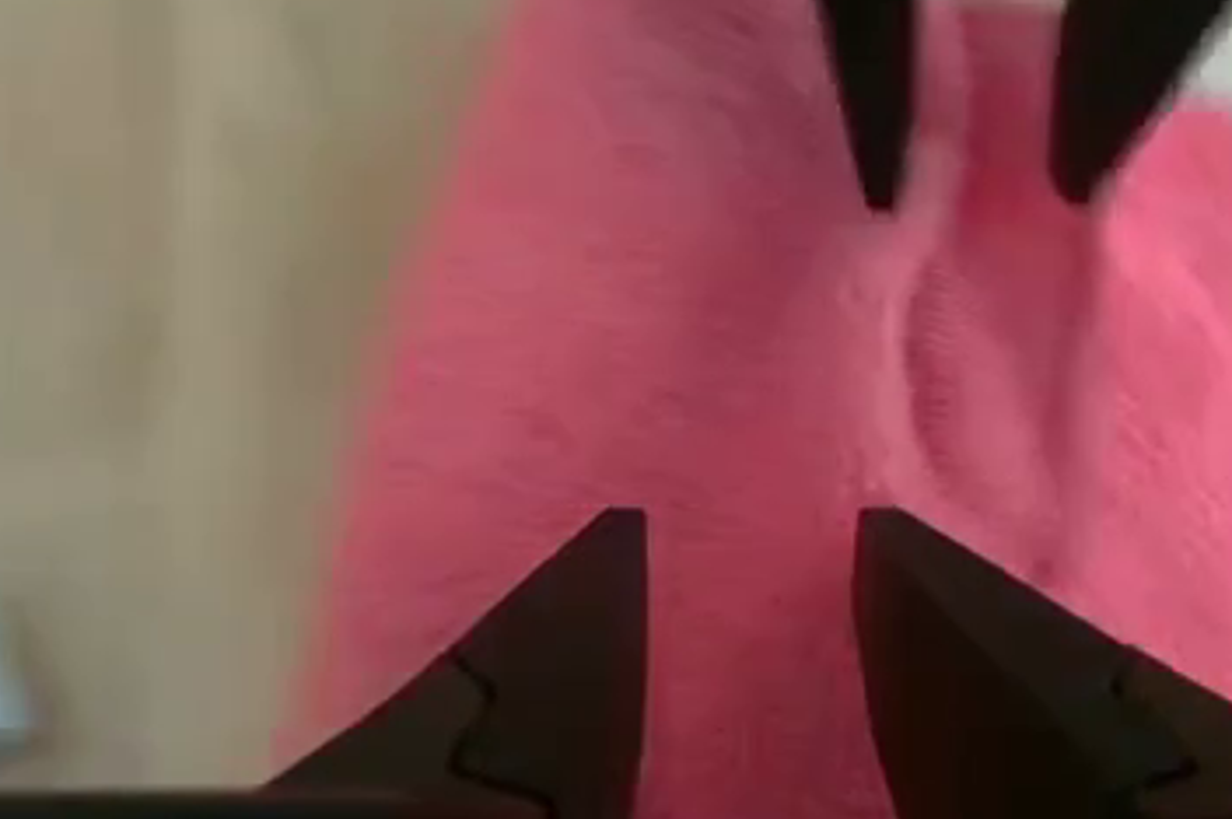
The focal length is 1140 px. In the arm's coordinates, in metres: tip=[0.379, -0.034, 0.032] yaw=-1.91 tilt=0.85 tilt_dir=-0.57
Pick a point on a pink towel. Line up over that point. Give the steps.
Pink towel: at (1086, 421)
Where the gripper would land: (671, 639)
Error right in the image ≈ 0.066 m
Error up in the image ≈ 0.036 m
Image right, in the arm's axes = (cos(yaw), sin(yaw)) = (cos(-1.91), sin(-1.91)) = (-0.333, -0.943)
Image up, in the arm's axes = (-sin(yaw), cos(yaw)) = (0.943, -0.333)
Move = error right · image right + error up · image up = 0.066 · (-0.333, -0.943) + 0.036 · (0.943, -0.333) = (0.012, -0.074) m
New position = tip + move = (0.379, -0.034) + (0.012, -0.074) = (0.391, -0.108) m
Distance to move = √(0.012² + (-0.074)²) = 0.075 m
Lined up already (within 0.02 m)? 0.075 ≥ 0.02, so no
